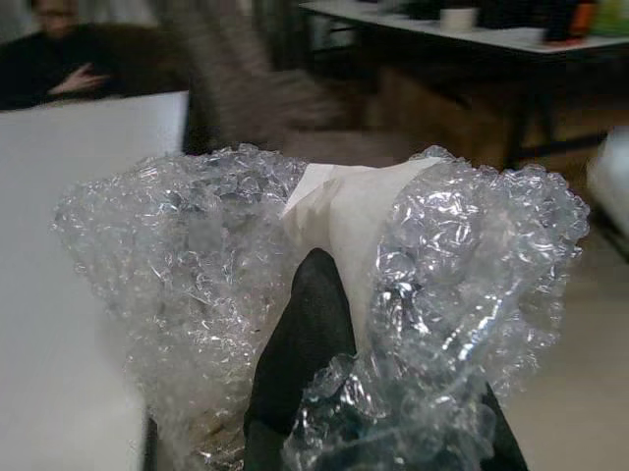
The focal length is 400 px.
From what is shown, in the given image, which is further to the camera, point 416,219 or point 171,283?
point 171,283

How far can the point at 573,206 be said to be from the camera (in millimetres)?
80

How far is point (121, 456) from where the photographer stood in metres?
0.15

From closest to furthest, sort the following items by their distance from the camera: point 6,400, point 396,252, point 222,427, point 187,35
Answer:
point 396,252, point 222,427, point 6,400, point 187,35

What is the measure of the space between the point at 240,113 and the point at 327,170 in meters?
0.97

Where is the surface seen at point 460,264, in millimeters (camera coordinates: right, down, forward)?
(25, 5, 69)

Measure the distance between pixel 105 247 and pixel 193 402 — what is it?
52mm

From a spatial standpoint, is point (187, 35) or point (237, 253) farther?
point (187, 35)

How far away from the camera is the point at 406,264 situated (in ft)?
0.22

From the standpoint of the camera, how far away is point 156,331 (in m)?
0.11

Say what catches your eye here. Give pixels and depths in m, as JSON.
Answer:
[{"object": "bubble wrap", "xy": [415, 285], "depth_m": 0.065}]

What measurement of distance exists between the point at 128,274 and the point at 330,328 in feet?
0.25

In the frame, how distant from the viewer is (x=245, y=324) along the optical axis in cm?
11.1

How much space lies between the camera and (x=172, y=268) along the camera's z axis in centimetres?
11.6

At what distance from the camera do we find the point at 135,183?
0.12m

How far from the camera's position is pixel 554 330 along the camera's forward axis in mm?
80

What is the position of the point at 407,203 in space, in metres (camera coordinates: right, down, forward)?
(0.016, -0.006, 0.070)
